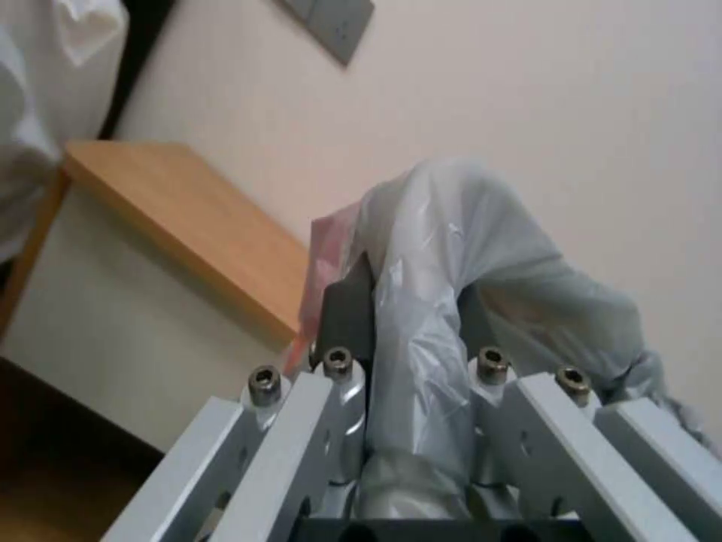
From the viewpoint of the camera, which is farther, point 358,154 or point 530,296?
point 358,154

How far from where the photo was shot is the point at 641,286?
2.646 feet

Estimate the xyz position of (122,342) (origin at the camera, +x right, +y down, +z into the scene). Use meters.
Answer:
(-0.224, 0.050, 0.342)

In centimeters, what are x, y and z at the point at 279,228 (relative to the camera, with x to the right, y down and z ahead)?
(-14.7, -5.6, 65.7)

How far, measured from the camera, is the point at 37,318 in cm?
32.7

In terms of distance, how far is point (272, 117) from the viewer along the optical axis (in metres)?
0.635

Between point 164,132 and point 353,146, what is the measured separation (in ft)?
1.053

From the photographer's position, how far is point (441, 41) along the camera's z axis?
0.653 meters

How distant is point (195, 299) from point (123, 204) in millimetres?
85

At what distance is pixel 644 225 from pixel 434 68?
527 mm

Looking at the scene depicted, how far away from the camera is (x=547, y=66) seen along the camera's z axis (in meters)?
0.688

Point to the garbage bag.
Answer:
[451, 248]

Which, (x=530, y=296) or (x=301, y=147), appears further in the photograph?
(x=301, y=147)

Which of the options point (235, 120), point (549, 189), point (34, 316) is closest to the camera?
point (34, 316)

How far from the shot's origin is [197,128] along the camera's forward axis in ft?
2.036

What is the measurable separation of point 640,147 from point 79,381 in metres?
0.961

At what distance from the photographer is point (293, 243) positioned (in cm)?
64.0

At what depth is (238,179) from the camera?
646mm
